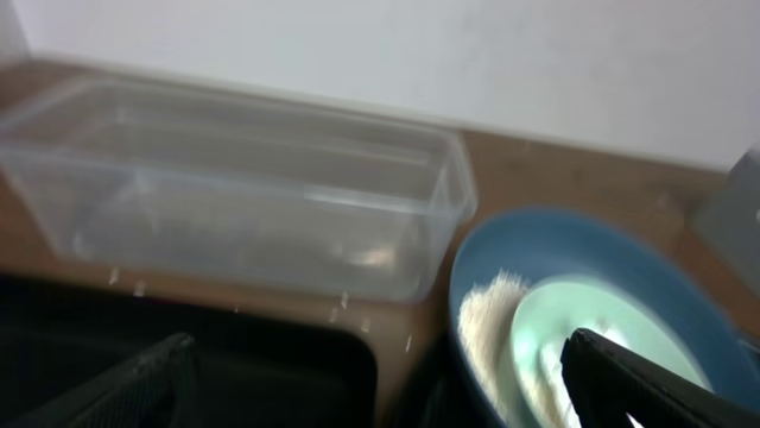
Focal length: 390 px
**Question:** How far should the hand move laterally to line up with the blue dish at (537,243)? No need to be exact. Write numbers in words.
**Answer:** Right by one hundred twenty-five millimetres

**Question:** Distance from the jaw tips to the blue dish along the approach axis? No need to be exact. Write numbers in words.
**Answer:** Two hundred millimetres

